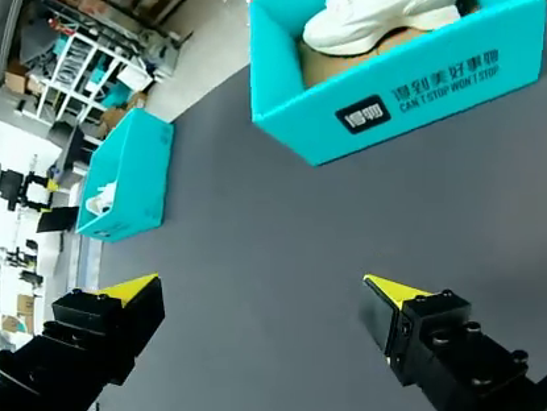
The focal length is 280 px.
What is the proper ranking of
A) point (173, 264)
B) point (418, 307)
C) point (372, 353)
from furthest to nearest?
point (173, 264), point (372, 353), point (418, 307)

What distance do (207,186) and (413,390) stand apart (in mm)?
514

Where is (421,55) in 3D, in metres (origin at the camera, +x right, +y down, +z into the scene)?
(0.143, -0.138, 0.208)

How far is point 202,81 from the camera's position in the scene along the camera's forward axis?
7.916ft

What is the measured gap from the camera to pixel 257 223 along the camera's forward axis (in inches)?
17.88

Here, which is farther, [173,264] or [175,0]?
[175,0]

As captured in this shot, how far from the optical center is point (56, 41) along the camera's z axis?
2.07 meters

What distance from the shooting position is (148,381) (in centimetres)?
54.2

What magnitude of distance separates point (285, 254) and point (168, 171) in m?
0.45

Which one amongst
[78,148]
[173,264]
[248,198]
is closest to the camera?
[248,198]

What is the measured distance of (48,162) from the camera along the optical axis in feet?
11.24

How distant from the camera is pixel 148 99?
327.4cm

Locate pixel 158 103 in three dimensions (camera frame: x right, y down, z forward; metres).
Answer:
(-1.381, -1.211, 2.966)

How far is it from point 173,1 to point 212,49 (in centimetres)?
294.7

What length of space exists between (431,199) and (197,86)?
8.602ft

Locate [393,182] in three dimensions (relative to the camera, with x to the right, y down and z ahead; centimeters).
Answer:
(15.3, -2.7, 32.9)

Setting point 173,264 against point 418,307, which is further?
point 173,264

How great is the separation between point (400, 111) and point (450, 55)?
96 mm

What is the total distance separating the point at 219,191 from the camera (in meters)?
0.54

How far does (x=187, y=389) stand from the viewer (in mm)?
455

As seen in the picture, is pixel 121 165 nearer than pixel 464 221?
No

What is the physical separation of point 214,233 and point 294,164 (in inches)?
8.05

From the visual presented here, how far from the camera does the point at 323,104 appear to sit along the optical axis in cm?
27.7
